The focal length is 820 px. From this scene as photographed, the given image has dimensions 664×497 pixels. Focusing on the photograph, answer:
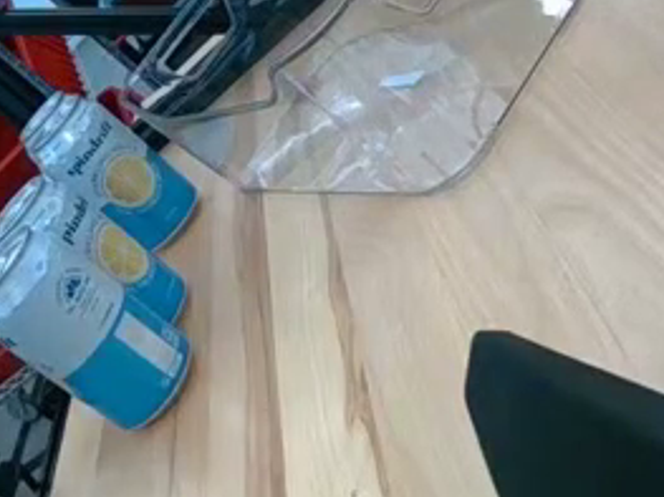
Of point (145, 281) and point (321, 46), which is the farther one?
point (321, 46)

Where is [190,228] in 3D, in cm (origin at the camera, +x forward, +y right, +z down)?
(59.0, -10.4, -1.5)

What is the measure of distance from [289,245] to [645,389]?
1.257ft

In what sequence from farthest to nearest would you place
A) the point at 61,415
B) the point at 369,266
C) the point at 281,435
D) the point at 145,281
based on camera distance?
the point at 61,415 → the point at 145,281 → the point at 369,266 → the point at 281,435

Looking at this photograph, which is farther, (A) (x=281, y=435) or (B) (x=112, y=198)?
(B) (x=112, y=198)

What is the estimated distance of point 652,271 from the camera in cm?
29.8

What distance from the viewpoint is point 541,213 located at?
0.35m

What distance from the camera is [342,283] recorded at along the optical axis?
41.3 cm

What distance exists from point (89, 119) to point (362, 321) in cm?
28.3

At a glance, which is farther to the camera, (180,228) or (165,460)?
(180,228)

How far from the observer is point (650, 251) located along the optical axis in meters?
0.30

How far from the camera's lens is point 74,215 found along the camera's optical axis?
46.8 centimetres

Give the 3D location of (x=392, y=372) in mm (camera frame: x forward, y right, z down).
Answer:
(350, 22, 50)

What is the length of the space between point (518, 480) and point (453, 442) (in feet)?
0.68

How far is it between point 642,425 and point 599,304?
0.23 metres

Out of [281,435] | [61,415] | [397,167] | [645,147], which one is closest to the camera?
[645,147]

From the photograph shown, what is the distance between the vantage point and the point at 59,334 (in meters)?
0.41

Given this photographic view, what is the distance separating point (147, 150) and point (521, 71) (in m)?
0.28

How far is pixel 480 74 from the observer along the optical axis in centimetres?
45.2

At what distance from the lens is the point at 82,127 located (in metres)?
0.56

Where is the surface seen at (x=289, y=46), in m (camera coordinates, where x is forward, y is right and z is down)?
(0.684, -0.037, -0.168)

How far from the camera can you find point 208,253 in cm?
54.1

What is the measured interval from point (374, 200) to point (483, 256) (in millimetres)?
98
